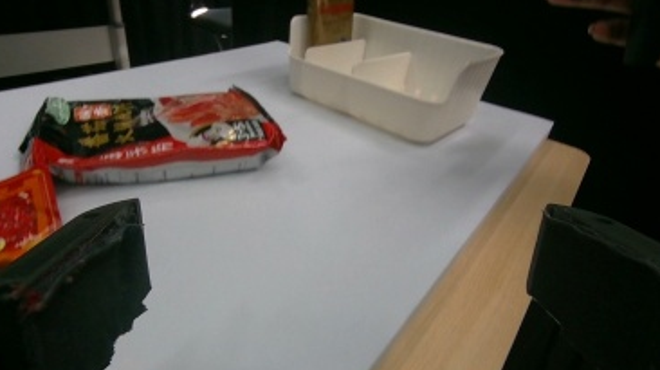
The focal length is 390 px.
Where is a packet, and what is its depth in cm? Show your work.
Position in the image: (127, 141)
Endpoints: (20, 144), (279, 129)
Apparent size = sqrt((279 - 20)^2 + (144 - 129)^2) = 259 px
True size: about 21.9 cm
Depth = focal length * true size / apparent size = 390 * 21.9 / 259 = 33.0 cm
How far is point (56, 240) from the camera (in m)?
0.069
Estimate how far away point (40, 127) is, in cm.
31.7
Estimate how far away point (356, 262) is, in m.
0.264
